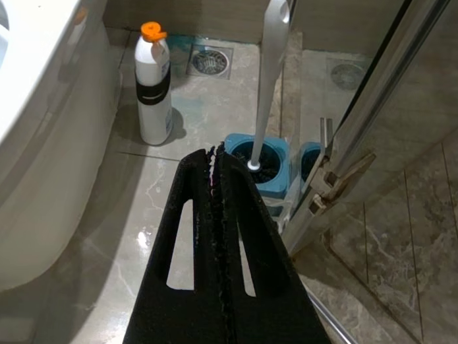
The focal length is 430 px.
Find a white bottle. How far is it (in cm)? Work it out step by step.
Location: (153, 63)
Opposite edges: (136, 84), (169, 82)
Size in the image = √((169 - 136)² + (84 - 82)²) = 33 px
Real size ≈ 5.7 cm
Depth = focal length · real size / size in the image = 430 · 5.7 / 33 = 74.3 cm
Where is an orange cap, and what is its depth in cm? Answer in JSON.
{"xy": [153, 35], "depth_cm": 65.5}
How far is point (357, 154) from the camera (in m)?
0.411
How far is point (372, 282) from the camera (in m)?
0.716
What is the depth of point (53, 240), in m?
0.729
